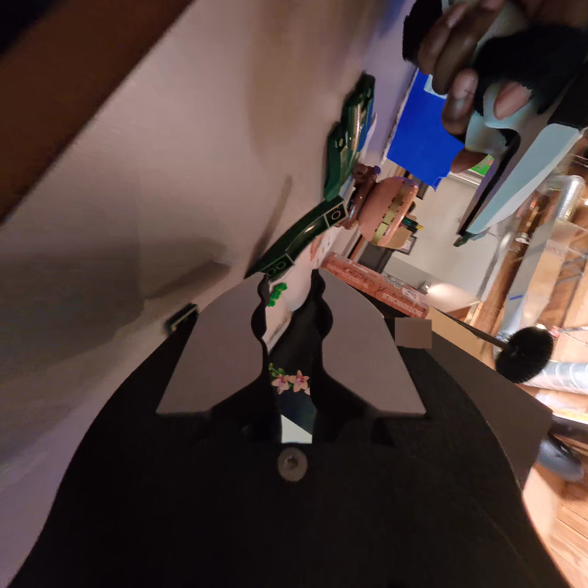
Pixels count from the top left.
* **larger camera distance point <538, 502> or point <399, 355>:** point <538, 502>
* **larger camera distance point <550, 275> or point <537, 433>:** point <550, 275>
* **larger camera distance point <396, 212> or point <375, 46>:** point <396, 212>
